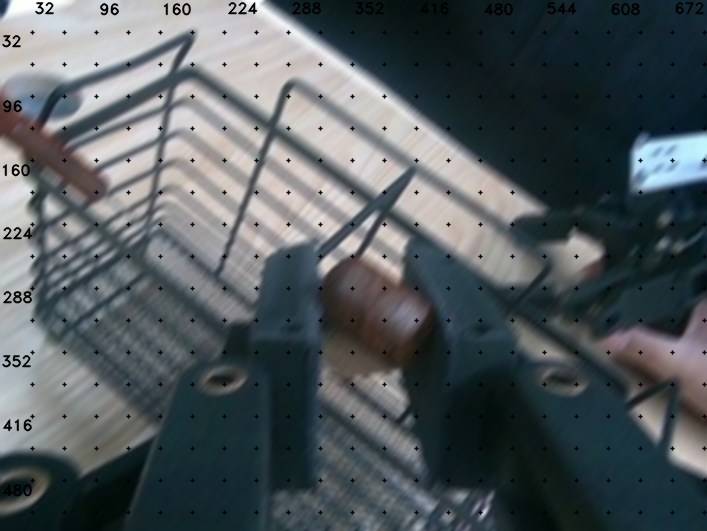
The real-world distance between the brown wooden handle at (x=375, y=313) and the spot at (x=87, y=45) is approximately 16.3 inches.
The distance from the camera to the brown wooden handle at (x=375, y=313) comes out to 3.5 inches.
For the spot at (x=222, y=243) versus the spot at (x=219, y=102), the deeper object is the spot at (x=219, y=102).
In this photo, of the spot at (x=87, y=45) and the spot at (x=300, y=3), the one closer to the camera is the spot at (x=87, y=45).
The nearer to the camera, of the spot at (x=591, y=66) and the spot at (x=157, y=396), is the spot at (x=157, y=396).
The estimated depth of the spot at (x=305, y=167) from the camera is 16.3 inches.
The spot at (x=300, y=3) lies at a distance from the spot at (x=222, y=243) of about 52.7 inches.
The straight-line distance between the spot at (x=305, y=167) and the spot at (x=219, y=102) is 3.4 inches.
